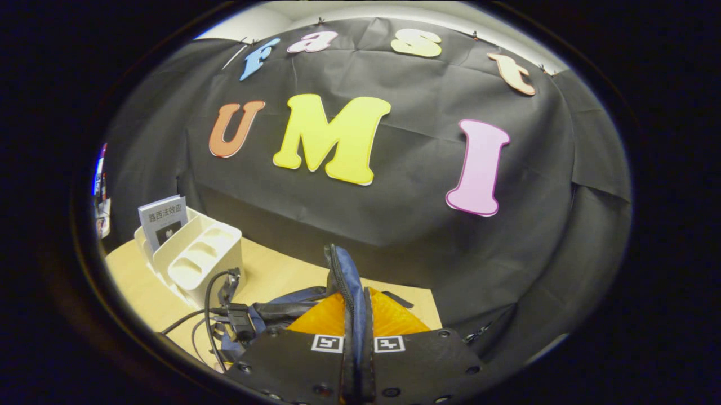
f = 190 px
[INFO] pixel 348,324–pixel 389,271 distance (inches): 21.0
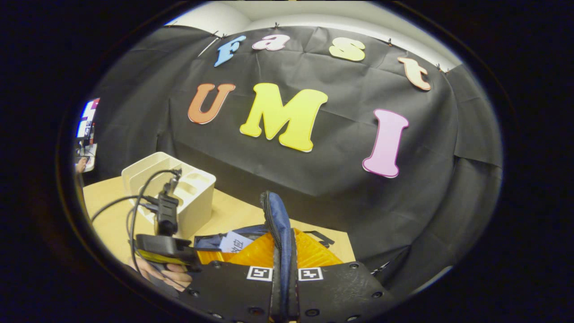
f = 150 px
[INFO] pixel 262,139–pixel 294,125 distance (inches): 6.2
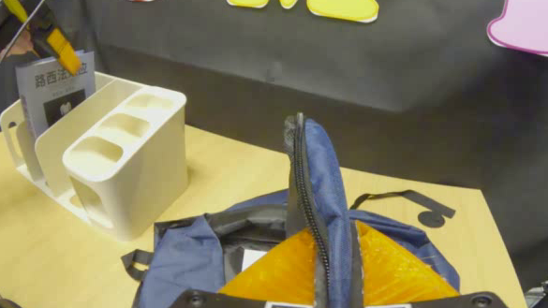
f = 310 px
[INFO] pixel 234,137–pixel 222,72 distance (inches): 7.4
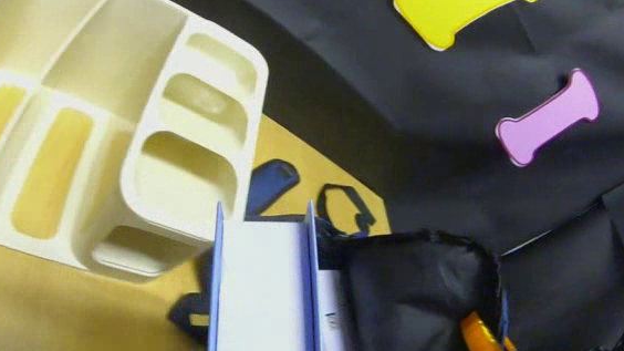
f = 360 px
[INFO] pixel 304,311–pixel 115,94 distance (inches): 14.0
